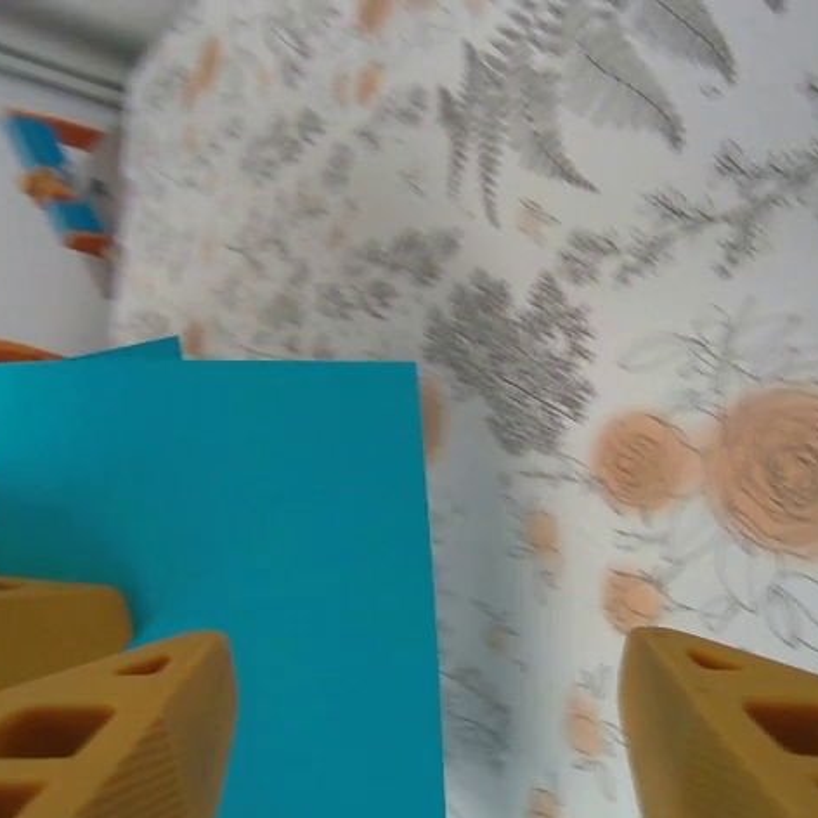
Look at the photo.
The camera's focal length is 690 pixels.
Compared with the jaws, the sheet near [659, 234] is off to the right.
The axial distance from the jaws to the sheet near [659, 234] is 12.4 cm.
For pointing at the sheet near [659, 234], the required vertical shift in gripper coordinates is up.
